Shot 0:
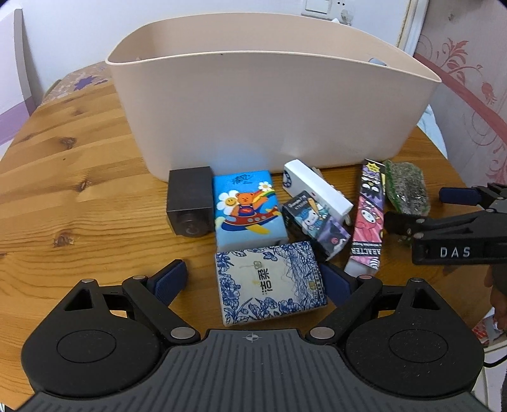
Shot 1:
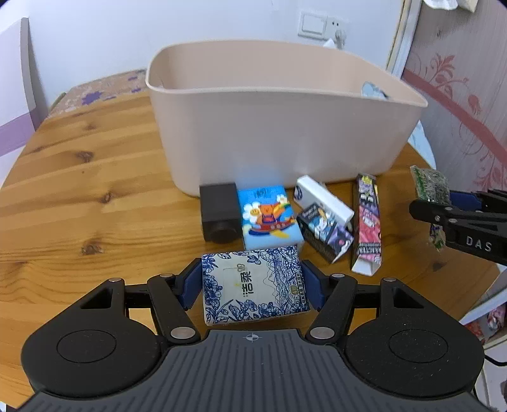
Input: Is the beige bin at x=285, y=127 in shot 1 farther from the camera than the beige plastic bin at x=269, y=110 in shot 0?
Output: yes
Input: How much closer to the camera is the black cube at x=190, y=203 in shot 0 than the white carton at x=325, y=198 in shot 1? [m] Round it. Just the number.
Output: 0.05
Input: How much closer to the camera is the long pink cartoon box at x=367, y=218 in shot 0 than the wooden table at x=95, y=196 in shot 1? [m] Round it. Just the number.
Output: 0.06
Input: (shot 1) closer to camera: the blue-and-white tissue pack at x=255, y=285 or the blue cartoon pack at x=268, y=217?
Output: blue-and-white tissue pack
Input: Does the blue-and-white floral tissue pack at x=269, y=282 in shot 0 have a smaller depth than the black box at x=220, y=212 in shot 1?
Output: yes
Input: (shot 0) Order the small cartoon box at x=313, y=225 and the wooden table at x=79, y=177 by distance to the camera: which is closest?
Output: small cartoon box
